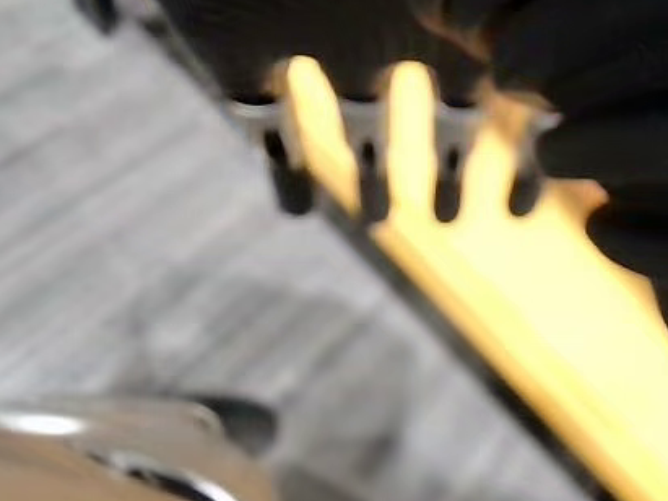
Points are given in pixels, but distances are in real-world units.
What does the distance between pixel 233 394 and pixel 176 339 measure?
0.263 feet

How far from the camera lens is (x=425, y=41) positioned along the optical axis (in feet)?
0.289

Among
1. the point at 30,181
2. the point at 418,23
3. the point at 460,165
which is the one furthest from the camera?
the point at 30,181

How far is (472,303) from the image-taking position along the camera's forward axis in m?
0.398

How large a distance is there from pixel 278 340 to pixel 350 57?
0.462 m

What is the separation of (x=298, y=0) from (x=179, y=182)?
525mm

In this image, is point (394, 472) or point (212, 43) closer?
point (212, 43)

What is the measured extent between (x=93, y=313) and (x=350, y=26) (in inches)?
19.58

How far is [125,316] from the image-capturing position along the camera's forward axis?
515mm

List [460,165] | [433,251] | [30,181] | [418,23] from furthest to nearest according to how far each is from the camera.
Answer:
1. [30,181]
2. [433,251]
3. [460,165]
4. [418,23]

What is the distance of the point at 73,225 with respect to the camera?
21.31 inches

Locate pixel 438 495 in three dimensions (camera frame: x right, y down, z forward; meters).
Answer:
(0.114, 0.269, 0.506)

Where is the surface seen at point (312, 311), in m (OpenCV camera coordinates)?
(-0.022, 0.069, 0.552)

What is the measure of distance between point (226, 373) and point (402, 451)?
0.678 ft

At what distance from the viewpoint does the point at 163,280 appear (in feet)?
1.753

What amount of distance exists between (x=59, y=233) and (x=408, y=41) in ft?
1.743

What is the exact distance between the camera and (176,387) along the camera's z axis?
1.628 feet

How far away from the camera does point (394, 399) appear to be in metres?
0.535

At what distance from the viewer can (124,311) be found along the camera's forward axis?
1.692 ft

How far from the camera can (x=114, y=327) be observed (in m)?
0.509

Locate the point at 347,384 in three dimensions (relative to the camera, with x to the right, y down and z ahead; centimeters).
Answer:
(1.5, 14.8, 53.0)

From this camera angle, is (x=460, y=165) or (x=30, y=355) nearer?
(x=460, y=165)
